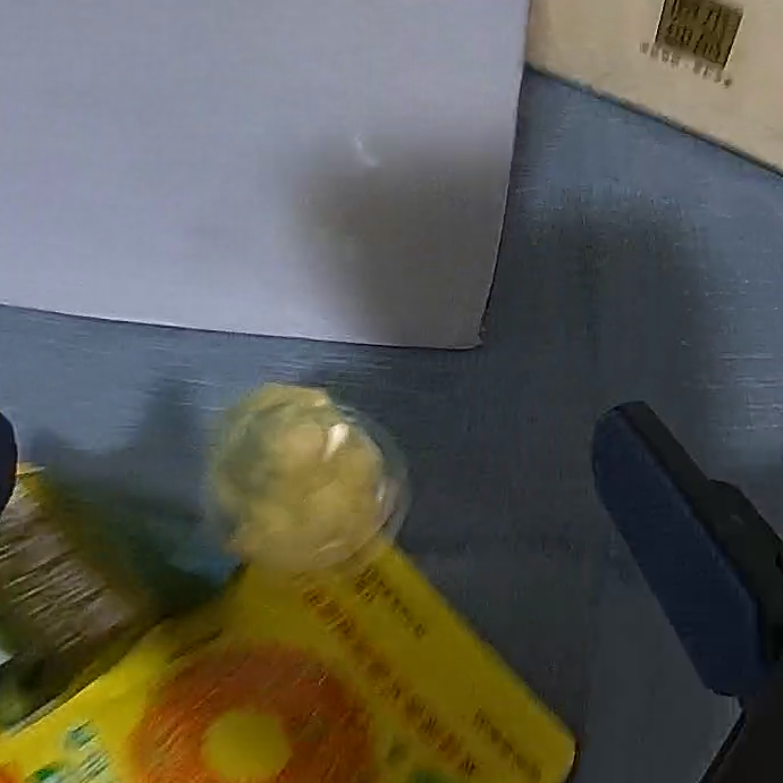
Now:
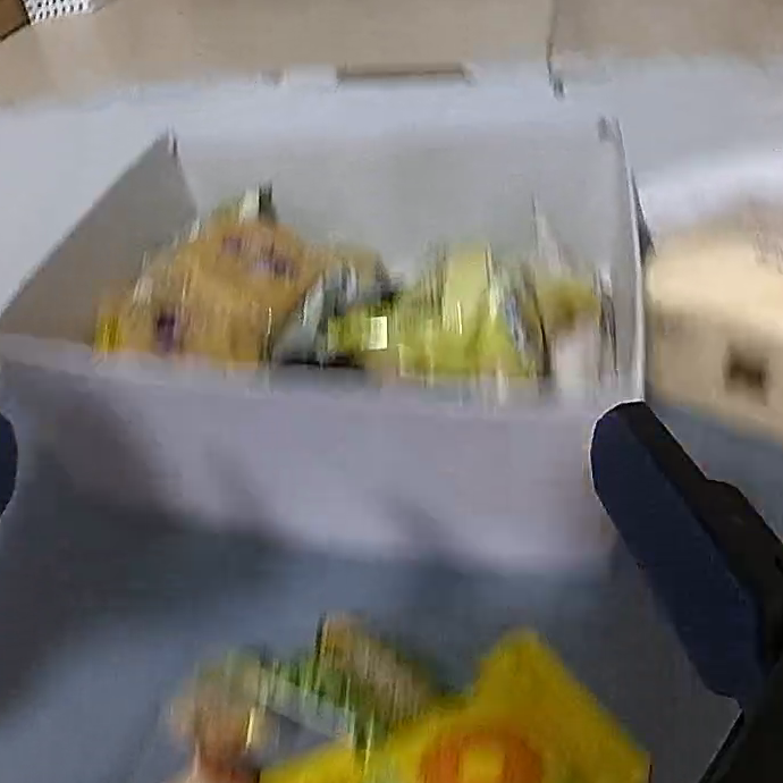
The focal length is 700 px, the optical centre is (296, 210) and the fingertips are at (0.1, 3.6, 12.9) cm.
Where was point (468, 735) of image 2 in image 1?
[220, 679]
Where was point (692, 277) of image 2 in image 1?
out of view
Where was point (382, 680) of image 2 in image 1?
[63, 570]
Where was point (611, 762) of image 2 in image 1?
[500, 739]
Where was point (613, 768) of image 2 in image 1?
[505, 751]
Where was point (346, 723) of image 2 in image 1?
out of view
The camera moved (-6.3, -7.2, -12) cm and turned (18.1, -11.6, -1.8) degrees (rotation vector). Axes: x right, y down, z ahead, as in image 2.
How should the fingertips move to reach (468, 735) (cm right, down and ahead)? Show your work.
In image 1: (220, 679)
Lens distortion: too large to triangulate
Depth by eye ≈ 20.4 cm
Right of the camera ≈ 6.5 cm
Down from the camera ≈ 19.9 cm
Offset = (right, down, depth) - fingertips = (6.5, 19.9, 20.4) - (0.1, 3.6, 12.9) = (6.4, 16.3, 7.5) cm
Between the fingers? no
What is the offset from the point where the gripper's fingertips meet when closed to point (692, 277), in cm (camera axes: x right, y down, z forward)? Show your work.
In image 1: out of view, so can't triangulate
Depth by eye ≈ 28.8 cm
Right of the camera ≈ 18.5 cm
Down from the camera ≈ 3.1 cm
Offset = (right, down, depth) - fingertips = (18.5, 3.1, 28.8) - (0.1, 3.6, 12.9) = (18.4, -0.5, 15.9) cm
Between the fingers? no
